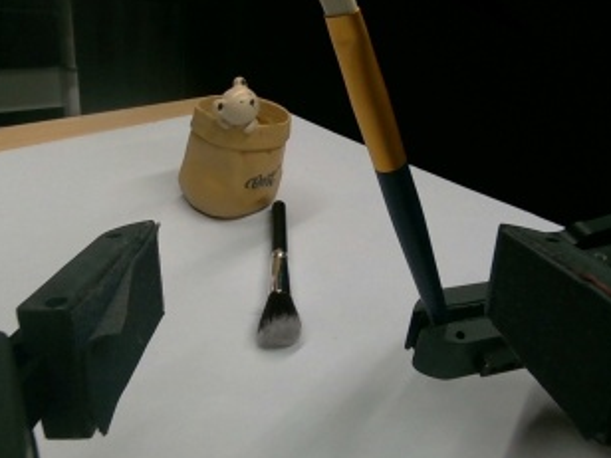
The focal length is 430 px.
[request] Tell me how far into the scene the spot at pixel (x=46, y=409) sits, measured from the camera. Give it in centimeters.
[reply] roughly 6.8 centimeters
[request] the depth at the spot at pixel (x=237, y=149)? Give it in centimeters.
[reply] roughly 30.7 centimeters
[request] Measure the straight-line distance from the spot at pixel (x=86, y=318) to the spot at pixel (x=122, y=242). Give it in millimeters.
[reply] roughly 22 millimeters
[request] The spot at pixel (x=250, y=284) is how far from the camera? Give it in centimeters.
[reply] roughly 28.2 centimeters
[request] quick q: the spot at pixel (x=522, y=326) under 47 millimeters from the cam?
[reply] no
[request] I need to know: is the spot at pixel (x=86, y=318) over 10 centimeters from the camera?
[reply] no
